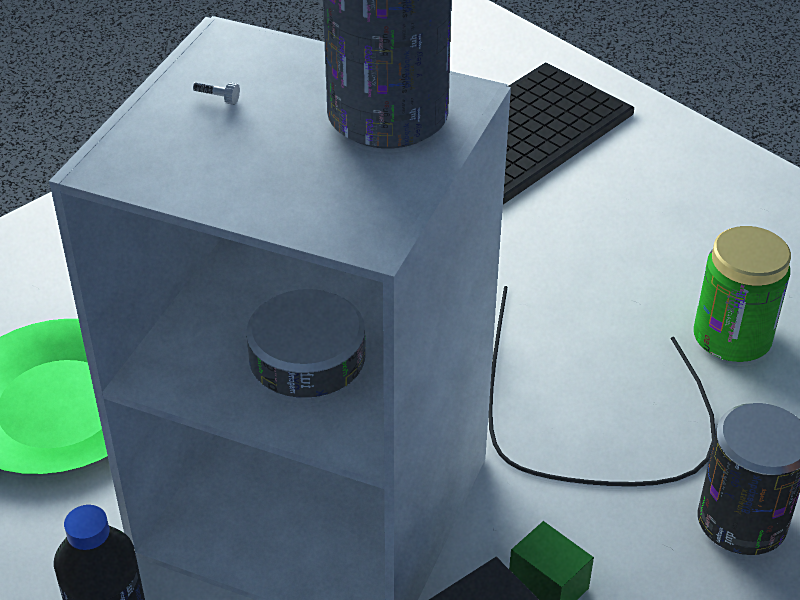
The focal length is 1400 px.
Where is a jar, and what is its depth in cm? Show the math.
Pixel: (742, 293)
Edge pixels: (725, 359), (758, 227)
Size in pixels = sqrt((758 - 725)^2 + (359 - 227)^2) = 136 px
Actual size: about 12.5 cm
Depth = focal length * actual size / size in pixels = 1400 * 12.5 / 136 = 128.7 cm
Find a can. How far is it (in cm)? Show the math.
Pixel: (752, 479)
Edge pixels: (736, 553), (771, 405)
Size in pixels = sqrt((771 - 736)^2 + (553 - 405)^2) = 152 px
Actual size: about 12.5 cm
Depth = focal length * actual size / size in pixels = 1400 * 12.5 / 152 = 115.1 cm
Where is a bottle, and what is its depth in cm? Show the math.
Pixel: (96, 559)
Edge pixels: (56, 552), (134, 552)
Size in pixels = 134 - 56 = 78 px
Actual size: about 5.5 cm
Depth = focal length * actual size / size in pixels = 1400 * 5.5 / 78 = 98.7 cm
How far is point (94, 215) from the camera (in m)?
0.92
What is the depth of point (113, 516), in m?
1.17
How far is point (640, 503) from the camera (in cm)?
117.7
